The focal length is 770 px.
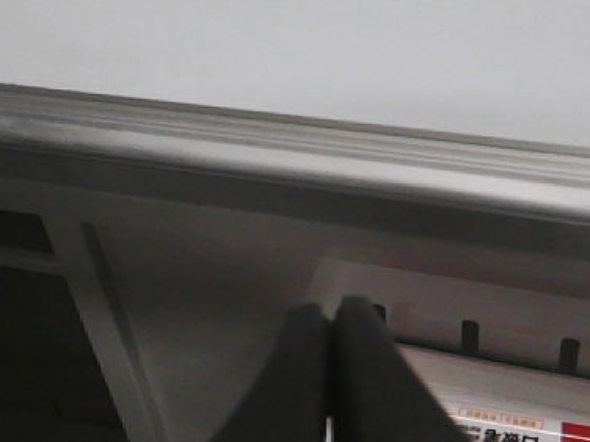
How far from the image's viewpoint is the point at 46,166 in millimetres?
262

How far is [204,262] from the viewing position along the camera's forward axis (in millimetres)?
334

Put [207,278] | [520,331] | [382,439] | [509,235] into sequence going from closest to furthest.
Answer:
1. [382,439]
2. [509,235]
3. [520,331]
4. [207,278]

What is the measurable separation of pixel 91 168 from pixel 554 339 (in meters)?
0.19

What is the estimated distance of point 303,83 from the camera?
225 mm

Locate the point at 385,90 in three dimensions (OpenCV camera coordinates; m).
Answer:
(0.026, -0.038, 0.218)

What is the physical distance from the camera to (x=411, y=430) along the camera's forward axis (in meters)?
0.08

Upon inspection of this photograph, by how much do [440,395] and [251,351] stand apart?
0.09m

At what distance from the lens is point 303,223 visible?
24.5 cm

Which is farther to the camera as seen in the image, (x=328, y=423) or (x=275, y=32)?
(x=275, y=32)

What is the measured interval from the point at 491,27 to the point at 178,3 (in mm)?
97

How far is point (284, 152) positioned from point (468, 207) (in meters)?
0.06

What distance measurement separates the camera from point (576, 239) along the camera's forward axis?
0.676 feet

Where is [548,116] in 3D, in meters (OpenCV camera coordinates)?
(0.069, -0.028, 0.204)

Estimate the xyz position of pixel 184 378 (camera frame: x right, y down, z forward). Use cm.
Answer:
(-5.6, 7.9, 40.5)

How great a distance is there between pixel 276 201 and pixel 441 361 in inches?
5.26

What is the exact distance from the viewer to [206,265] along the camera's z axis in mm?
335

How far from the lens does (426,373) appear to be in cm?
33.2

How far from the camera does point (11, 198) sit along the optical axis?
11.75 inches

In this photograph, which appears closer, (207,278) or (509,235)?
(509,235)

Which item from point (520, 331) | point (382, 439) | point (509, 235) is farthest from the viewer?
point (520, 331)

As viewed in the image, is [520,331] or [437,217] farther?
[520,331]
